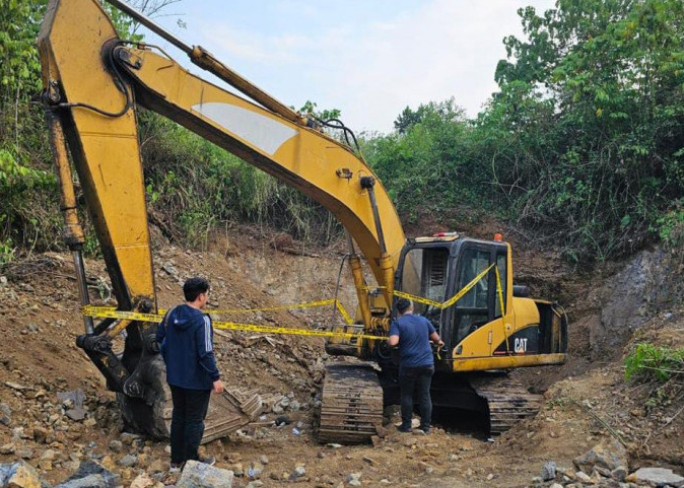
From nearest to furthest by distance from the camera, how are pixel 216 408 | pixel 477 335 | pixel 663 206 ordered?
pixel 216 408 < pixel 477 335 < pixel 663 206

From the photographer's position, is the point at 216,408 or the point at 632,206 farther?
the point at 632,206

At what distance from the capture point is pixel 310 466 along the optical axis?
513 cm

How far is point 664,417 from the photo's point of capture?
17.4 ft

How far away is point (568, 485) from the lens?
4.26 metres

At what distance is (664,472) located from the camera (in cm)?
450

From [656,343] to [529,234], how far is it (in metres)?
6.12

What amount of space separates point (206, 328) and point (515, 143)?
1046 centimetres

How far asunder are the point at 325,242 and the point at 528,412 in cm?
674

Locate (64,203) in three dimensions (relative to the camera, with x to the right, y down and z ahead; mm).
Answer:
(-2045, -299, 4765)

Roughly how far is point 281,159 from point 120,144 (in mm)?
1472

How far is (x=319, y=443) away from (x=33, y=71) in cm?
673

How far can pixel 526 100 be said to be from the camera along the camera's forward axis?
13475 millimetres

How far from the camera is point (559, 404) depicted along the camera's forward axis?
20.0ft

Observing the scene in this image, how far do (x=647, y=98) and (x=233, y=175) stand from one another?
7.74m

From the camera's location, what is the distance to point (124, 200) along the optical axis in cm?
499

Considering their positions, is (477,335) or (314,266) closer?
(477,335)

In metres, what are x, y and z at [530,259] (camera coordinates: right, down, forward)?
(3.58, 0.29, 12.28)

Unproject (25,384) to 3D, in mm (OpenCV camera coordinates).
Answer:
(-2706, 1199, 5535)

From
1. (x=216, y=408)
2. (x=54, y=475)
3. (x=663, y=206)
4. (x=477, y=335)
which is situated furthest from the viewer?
(x=663, y=206)

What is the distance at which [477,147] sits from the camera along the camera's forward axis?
45.9 ft

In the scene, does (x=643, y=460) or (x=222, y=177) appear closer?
(x=643, y=460)

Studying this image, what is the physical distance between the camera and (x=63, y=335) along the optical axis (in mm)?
6848
